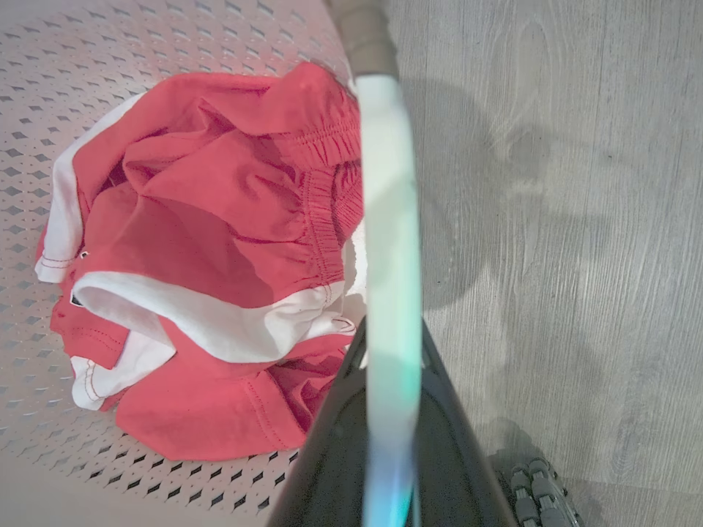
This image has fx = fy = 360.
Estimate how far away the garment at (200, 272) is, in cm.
17.2
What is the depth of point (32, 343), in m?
0.20
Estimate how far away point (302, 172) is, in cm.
17.3
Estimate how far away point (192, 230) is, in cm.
16.2
